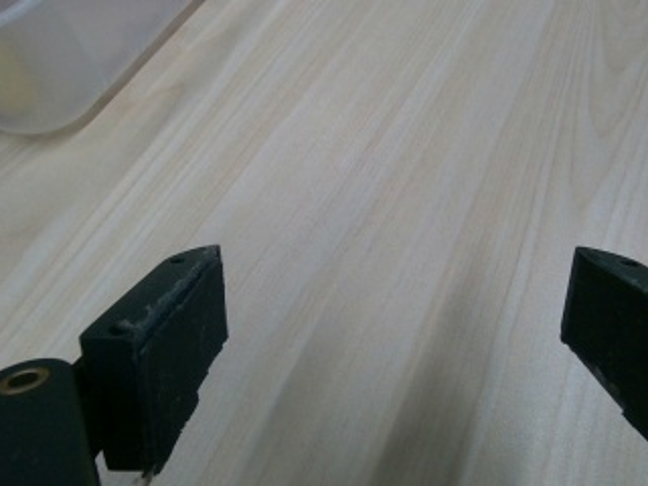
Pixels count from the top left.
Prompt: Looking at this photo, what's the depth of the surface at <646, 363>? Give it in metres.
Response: 0.070 m

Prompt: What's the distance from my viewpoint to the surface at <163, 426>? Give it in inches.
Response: 2.8 in

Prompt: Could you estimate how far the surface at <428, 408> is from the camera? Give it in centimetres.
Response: 12.4 cm

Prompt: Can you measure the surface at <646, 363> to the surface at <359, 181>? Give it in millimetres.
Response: 111 mm

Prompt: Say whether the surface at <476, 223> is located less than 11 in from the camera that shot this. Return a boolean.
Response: true

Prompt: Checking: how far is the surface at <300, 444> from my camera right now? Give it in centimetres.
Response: 12.1 cm

